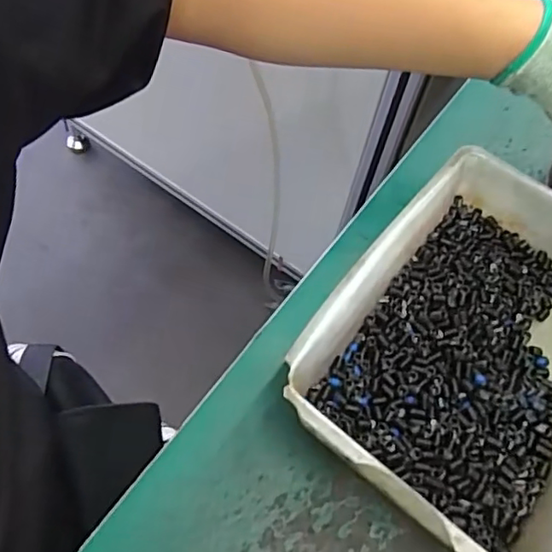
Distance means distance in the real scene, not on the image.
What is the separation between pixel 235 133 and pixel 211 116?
0.176ft

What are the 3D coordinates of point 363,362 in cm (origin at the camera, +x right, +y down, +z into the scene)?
(4.8, 4.6, 32.9)

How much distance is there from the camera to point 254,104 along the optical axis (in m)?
0.94

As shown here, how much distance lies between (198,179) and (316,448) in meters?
0.86

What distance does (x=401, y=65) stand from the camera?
34.3cm

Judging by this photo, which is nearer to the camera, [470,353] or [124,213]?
[470,353]

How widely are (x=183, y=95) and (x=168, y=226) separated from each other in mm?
280

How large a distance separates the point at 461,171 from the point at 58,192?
96.8 cm

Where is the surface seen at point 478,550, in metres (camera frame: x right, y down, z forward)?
(0.079, 0.106, 0.244)

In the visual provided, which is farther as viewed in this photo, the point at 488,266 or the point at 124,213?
the point at 124,213

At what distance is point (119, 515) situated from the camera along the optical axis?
0.29 metres

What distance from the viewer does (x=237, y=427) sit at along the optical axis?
31.4 centimetres

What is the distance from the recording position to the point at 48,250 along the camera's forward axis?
1136 millimetres

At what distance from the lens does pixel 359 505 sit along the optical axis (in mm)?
299

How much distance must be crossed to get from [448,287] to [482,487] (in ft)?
0.35

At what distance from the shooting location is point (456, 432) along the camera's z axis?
0.31m

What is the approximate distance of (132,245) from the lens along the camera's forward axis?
115.9 cm

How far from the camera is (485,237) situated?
367 mm

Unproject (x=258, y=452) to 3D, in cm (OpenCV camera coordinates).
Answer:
(-0.9, 8.8, 30.9)

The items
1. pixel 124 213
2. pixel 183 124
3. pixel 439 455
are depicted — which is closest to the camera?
pixel 439 455

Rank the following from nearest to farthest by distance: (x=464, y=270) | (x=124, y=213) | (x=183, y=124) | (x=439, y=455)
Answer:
(x=439, y=455) < (x=464, y=270) < (x=183, y=124) < (x=124, y=213)

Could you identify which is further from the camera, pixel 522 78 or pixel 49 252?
pixel 49 252

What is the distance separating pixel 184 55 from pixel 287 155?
0.25 meters
